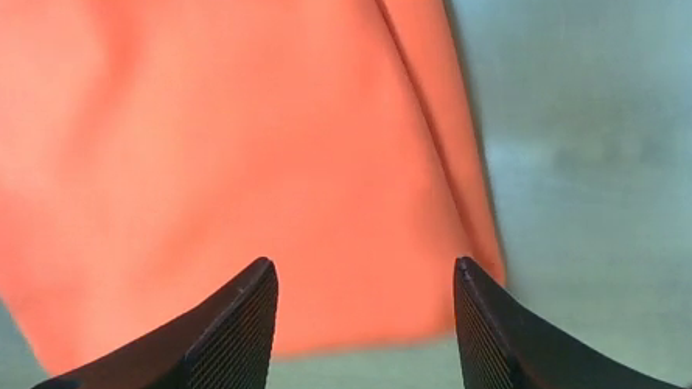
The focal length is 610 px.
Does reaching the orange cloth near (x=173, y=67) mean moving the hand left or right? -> left
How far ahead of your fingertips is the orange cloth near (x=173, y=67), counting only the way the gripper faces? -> 105 mm
